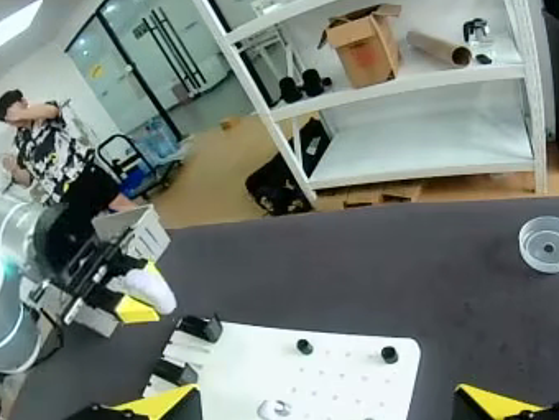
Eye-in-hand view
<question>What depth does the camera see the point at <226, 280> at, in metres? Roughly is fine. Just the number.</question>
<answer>0.45</answer>
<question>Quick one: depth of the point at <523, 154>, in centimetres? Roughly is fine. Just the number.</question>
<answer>119</answer>
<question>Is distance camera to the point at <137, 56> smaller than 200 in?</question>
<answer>yep</answer>
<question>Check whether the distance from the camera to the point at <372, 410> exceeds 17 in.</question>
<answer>nope</answer>
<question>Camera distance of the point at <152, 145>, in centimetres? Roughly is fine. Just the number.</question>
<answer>354</answer>
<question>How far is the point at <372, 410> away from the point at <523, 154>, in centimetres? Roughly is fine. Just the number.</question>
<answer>141</answer>
